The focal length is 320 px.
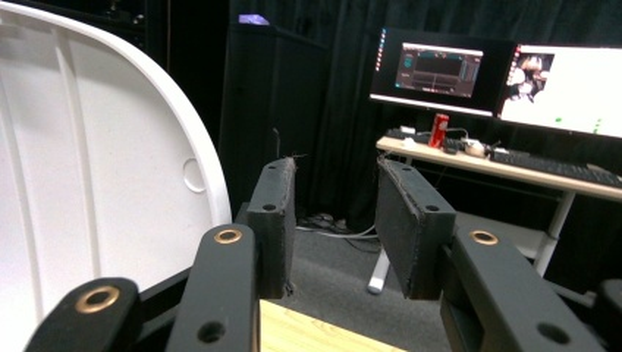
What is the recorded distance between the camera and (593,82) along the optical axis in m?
1.310

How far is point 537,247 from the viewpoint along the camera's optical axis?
1.583 meters

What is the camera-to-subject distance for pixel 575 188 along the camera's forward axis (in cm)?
112.6

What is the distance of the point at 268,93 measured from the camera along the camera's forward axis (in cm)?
141.3

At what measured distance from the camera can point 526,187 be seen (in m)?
1.570

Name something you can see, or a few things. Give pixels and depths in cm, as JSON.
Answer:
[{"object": "lid", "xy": [88, 160], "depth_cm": 18.6}]

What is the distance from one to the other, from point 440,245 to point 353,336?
1.492 ft

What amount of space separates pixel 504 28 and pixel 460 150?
29.05 inches

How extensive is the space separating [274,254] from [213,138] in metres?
1.429

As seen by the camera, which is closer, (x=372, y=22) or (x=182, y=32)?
(x=182, y=32)

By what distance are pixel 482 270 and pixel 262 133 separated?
4.743ft

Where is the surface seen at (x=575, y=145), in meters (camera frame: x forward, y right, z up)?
(1.501, 1.260, 0.143)

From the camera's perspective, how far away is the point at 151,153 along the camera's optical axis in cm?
16.6

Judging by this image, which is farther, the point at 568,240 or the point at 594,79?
the point at 568,240

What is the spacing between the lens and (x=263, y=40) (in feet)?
4.468

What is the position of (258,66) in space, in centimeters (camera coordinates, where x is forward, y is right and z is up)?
(139.4, -22.5, 47.9)

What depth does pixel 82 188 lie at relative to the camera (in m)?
0.187

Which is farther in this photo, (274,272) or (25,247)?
(25,247)
